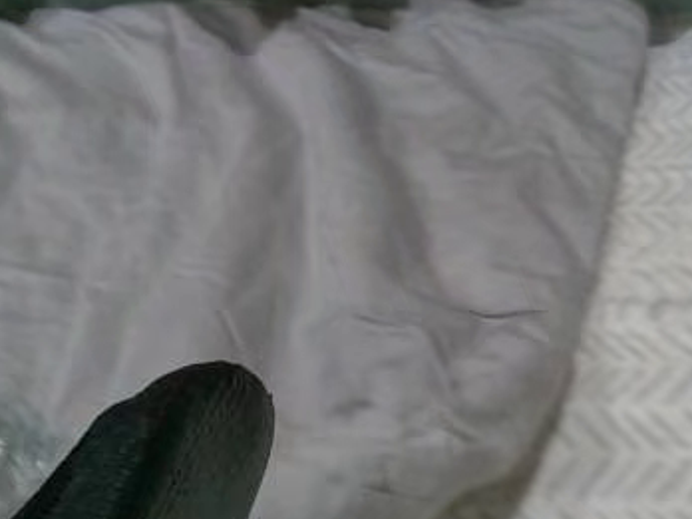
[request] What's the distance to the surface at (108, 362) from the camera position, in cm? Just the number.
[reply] 52.5
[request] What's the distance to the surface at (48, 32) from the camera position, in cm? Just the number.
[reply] 100.5
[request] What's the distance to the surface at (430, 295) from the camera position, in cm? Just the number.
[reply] 49.0
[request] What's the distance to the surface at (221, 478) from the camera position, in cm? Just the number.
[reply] 8.7
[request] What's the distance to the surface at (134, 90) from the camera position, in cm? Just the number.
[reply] 85.8
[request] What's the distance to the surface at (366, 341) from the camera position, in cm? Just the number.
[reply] 45.5
